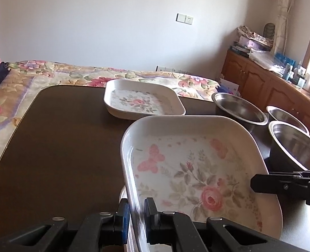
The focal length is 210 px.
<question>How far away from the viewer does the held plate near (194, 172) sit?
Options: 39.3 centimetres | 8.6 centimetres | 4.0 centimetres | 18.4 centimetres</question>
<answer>18.4 centimetres</answer>
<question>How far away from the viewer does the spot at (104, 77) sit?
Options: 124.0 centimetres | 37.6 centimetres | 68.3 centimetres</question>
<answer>124.0 centimetres</answer>
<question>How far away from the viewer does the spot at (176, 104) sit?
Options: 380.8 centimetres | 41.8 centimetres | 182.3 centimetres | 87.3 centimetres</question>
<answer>41.8 centimetres</answer>
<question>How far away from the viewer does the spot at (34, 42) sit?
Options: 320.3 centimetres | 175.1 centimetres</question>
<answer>175.1 centimetres</answer>
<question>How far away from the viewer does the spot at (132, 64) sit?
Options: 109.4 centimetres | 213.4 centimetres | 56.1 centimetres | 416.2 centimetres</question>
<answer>213.4 centimetres</answer>
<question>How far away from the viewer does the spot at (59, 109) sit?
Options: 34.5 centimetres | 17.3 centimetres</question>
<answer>34.5 centimetres</answer>
